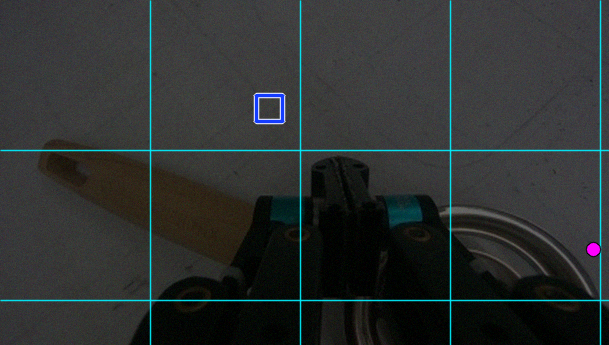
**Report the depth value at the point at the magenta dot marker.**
109 mm

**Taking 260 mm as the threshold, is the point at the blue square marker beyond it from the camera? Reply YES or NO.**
NO

